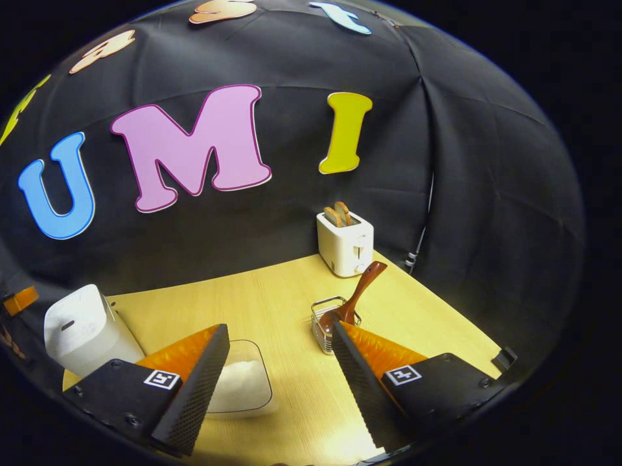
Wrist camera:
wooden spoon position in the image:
(358, 294)
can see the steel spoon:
nope
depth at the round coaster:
not found
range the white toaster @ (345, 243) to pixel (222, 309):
0.40 meters
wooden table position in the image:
(245, 310)
